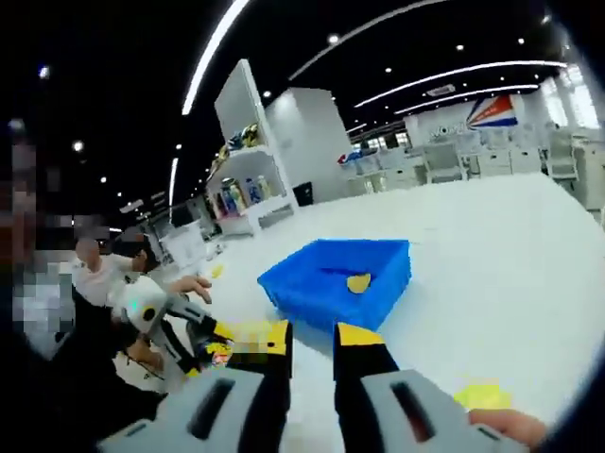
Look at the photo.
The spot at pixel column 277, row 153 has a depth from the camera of 130.8cm.
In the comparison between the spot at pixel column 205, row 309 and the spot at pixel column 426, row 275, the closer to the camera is the spot at pixel column 426, row 275.
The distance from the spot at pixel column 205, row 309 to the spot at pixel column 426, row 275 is 54.6cm.
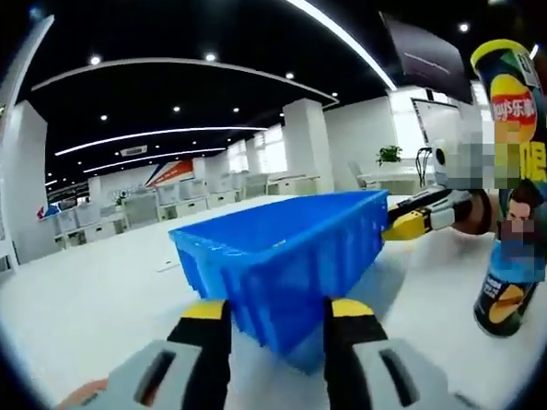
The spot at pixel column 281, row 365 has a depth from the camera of 10.4cm.
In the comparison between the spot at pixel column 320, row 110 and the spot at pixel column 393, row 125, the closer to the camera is the spot at pixel column 393, row 125.
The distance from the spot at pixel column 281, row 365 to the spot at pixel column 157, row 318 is 14.8cm.
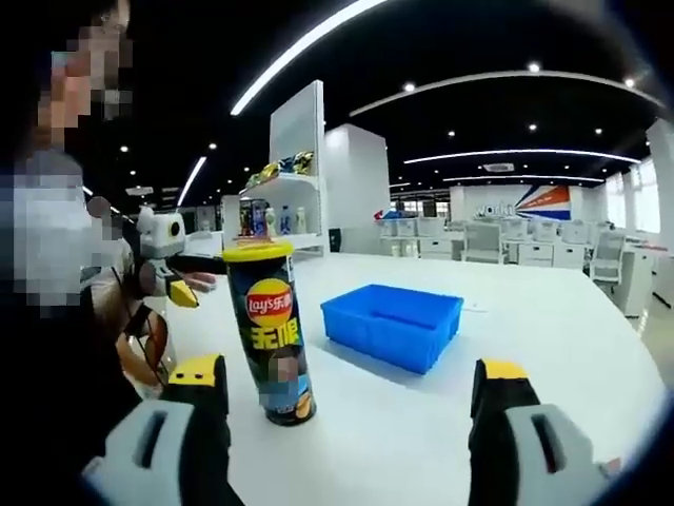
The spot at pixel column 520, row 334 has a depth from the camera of 32.1cm.
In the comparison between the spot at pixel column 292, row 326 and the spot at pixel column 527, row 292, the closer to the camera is the spot at pixel column 292, row 326.
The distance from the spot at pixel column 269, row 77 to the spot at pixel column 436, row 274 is 231.1cm.
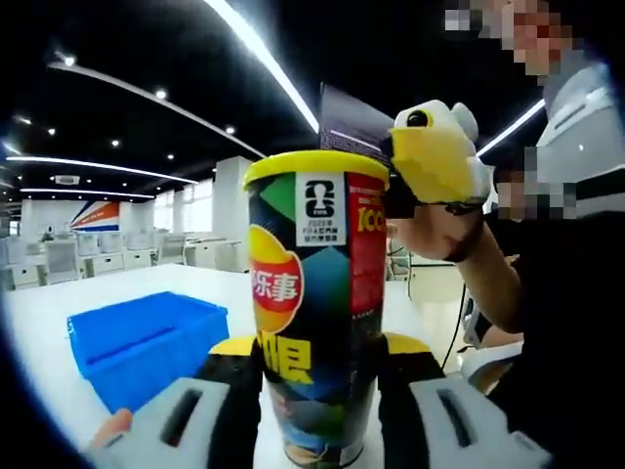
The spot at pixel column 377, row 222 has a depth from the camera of 7.7cm.
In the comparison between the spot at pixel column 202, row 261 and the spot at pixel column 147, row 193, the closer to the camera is the spot at pixel column 202, row 261.
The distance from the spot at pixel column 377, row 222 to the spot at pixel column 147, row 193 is 719.6cm.
